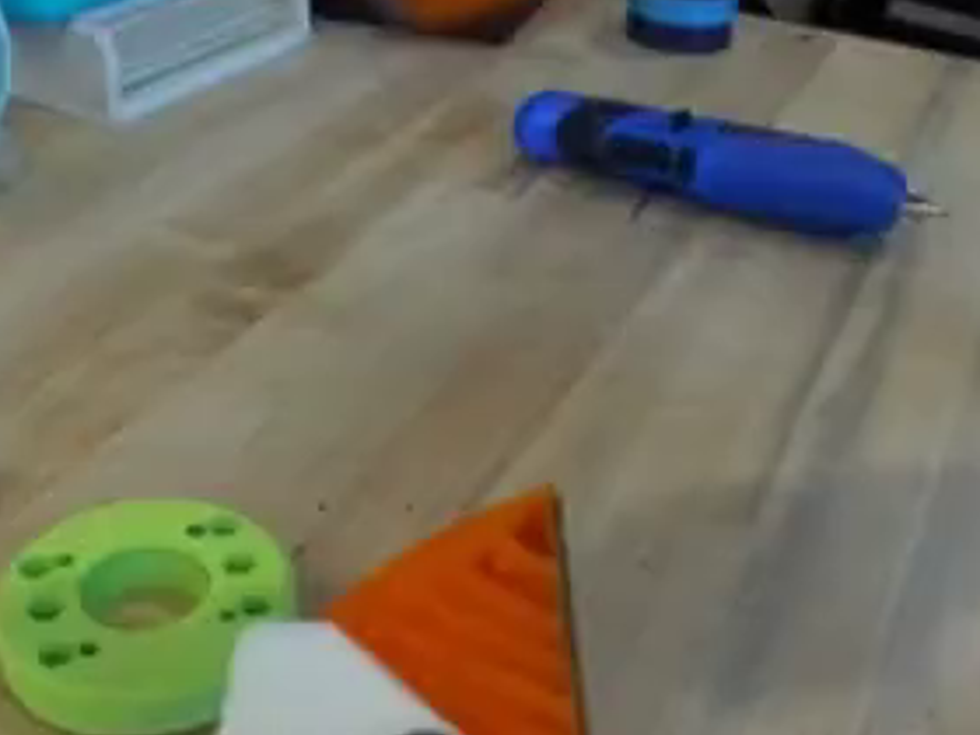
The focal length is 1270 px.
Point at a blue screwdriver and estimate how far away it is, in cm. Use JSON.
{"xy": [806, 183], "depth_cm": 64.1}
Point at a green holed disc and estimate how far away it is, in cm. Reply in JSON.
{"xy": [138, 586], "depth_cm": 41.1}
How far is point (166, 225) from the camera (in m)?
0.623
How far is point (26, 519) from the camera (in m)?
0.441
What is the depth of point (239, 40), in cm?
79.4
